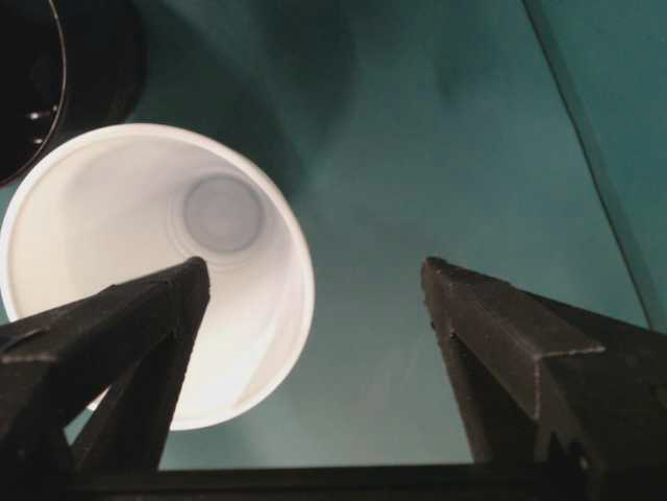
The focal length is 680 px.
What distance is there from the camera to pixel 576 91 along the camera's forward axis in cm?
22.1

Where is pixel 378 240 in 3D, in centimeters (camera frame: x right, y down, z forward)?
(1.7, -0.7, 24.0)

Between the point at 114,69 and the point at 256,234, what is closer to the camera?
the point at 114,69

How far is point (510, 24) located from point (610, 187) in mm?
64

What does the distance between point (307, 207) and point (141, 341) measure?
0.416 ft

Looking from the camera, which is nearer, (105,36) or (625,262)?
(105,36)

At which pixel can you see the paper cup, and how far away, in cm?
(147, 262), 22.8 cm

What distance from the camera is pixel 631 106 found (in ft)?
0.728

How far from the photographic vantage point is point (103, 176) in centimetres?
19.0

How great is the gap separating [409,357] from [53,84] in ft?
0.514

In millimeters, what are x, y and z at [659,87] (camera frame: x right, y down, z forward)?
(107, -56, 219)

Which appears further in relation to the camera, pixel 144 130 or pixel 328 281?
pixel 328 281

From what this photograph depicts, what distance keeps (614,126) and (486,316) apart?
14.4 cm

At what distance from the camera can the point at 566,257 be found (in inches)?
9.34

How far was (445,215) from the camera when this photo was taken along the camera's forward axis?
0.773 ft

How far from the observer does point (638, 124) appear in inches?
8.79

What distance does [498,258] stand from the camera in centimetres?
23.9

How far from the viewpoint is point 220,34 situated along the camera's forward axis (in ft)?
0.731
